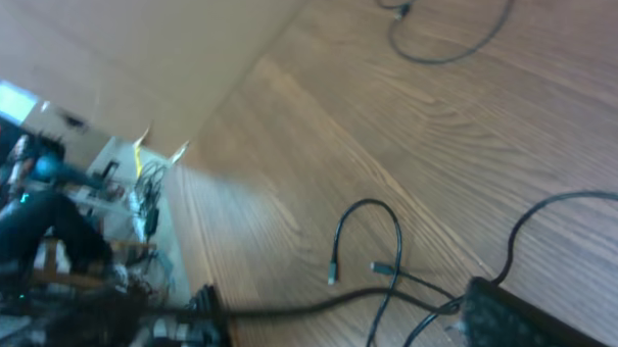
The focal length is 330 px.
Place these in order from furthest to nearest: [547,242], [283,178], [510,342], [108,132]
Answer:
[108,132]
[283,178]
[547,242]
[510,342]

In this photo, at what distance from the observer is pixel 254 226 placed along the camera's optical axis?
60.1 centimetres

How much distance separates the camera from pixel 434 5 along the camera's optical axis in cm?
54.8

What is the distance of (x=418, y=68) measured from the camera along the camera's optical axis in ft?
1.70

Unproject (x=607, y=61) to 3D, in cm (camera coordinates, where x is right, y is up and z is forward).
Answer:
(33.2, 12.4, 36.4)

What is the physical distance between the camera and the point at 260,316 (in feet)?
1.69

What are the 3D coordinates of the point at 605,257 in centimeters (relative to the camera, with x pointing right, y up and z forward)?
(27.3, -7.8, 30.3)

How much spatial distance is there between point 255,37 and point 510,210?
680mm

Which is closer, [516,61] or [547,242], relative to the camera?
[547,242]

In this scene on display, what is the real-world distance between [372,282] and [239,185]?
1.155ft

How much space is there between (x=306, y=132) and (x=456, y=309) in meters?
0.38

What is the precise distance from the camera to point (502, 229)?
36.2cm

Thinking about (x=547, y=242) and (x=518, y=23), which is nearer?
(x=547, y=242)

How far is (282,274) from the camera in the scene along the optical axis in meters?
0.52

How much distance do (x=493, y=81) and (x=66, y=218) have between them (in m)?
2.26

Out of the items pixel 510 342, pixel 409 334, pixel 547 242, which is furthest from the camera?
pixel 409 334

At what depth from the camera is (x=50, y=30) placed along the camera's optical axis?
2.093ft

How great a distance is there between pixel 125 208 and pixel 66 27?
293.6 centimetres

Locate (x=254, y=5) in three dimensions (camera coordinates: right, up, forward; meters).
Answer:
(-0.125, 0.391, 0.764)

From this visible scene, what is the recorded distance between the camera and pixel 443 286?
0.38 metres

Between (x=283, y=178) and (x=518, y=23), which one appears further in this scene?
(x=283, y=178)

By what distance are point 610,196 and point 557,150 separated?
2.60 inches

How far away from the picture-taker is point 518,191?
36.7 centimetres
